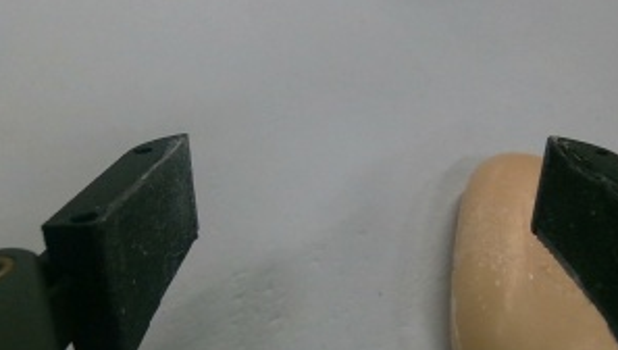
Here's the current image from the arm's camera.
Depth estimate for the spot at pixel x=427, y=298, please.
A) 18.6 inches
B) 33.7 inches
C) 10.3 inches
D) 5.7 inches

D) 5.7 inches

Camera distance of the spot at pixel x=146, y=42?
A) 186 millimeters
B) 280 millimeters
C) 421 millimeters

A) 186 millimeters

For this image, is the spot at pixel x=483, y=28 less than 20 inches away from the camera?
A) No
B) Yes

B) Yes

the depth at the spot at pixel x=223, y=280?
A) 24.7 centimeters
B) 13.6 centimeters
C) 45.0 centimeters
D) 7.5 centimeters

B) 13.6 centimeters

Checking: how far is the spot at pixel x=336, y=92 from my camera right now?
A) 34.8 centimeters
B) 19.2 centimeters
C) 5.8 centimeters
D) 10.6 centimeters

B) 19.2 centimeters

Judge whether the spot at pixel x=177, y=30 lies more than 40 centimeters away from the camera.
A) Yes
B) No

B) No

